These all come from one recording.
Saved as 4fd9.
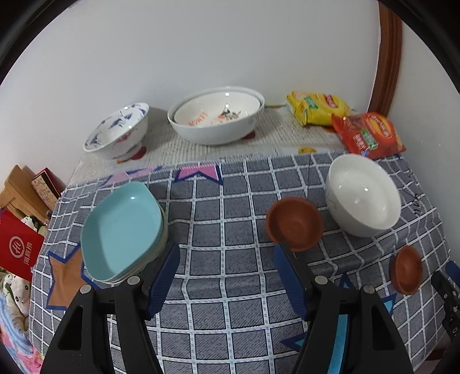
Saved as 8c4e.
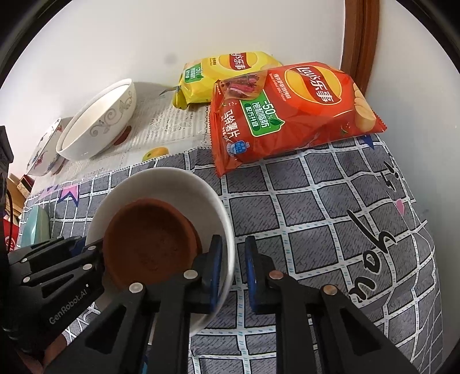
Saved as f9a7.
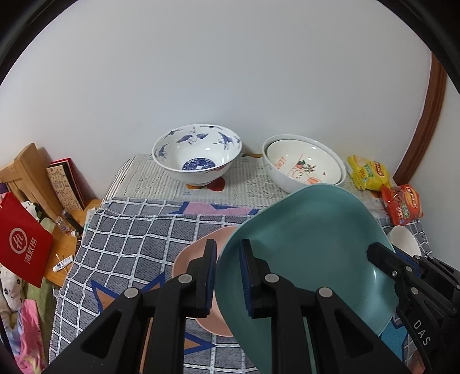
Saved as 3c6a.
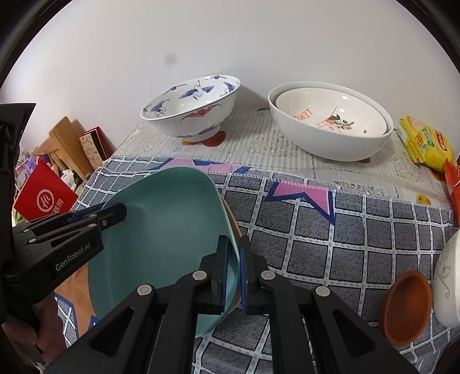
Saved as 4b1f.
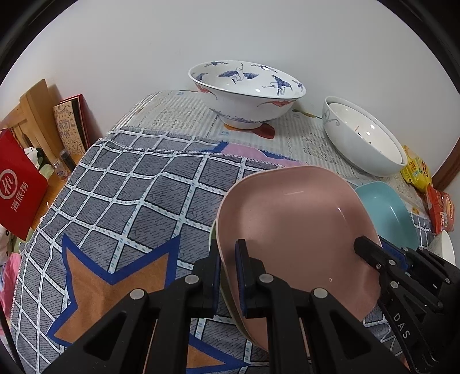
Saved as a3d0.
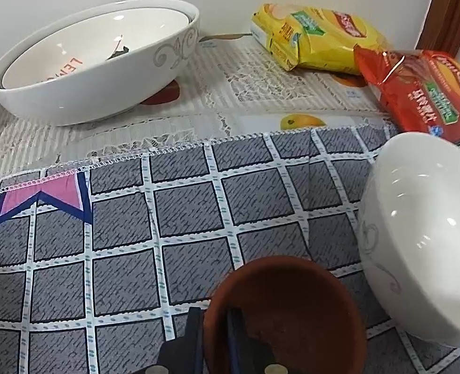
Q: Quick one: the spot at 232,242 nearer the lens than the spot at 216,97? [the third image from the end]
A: yep
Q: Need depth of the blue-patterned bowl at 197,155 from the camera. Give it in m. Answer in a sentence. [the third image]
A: The blue-patterned bowl at 197,155 sits 0.413 meters from the camera.
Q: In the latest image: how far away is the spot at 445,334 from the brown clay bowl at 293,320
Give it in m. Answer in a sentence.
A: The spot at 445,334 lies at a distance from the brown clay bowl at 293,320 of about 0.072 meters.
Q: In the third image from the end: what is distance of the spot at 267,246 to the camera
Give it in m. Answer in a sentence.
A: The distance from the camera to the spot at 267,246 is 0.164 meters.
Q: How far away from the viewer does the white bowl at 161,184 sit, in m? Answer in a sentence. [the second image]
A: From the lens, the white bowl at 161,184 is about 0.129 meters away.
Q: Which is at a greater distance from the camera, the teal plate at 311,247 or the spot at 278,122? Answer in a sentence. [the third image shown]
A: Between the teal plate at 311,247 and the spot at 278,122, the one lying at greater depth is the spot at 278,122.
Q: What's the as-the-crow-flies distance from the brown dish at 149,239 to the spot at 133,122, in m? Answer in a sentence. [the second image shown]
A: distance from the brown dish at 149,239 to the spot at 133,122 is roughly 0.262 meters
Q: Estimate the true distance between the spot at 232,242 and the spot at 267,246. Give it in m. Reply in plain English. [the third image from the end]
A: Straight-line distance, the spot at 232,242 to the spot at 267,246: 0.068 meters.
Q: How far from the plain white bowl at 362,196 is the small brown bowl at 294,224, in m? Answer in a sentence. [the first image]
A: Measured in 3D, the distance from the small brown bowl at 294,224 to the plain white bowl at 362,196 is 0.127 meters.
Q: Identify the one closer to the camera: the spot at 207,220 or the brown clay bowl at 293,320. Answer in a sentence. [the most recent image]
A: Comparing how far the spot at 207,220 and the brown clay bowl at 293,320 are from the camera, the nearer is the brown clay bowl at 293,320.
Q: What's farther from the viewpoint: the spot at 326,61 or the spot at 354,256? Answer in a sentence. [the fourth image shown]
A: For the spot at 326,61 versus the spot at 354,256, the deeper object is the spot at 326,61.
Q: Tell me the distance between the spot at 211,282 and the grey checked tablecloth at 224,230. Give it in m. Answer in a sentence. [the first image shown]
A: A string stretched from the spot at 211,282 to the grey checked tablecloth at 224,230 would measure 0.073 meters.
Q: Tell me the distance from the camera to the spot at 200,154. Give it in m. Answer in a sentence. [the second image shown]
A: The range from the camera to the spot at 200,154 is 0.189 meters.
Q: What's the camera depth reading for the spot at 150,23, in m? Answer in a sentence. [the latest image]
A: The depth of the spot at 150,23 is 0.272 meters.
